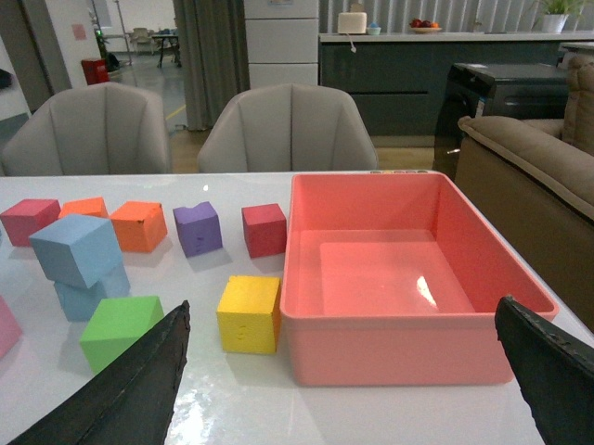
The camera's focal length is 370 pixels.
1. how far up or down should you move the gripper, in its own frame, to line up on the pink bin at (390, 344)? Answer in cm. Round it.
Down 19 centimetres
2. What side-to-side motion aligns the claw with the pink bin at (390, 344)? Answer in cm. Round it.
Right 8 centimetres
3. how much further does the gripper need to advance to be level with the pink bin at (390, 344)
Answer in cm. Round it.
16 centimetres
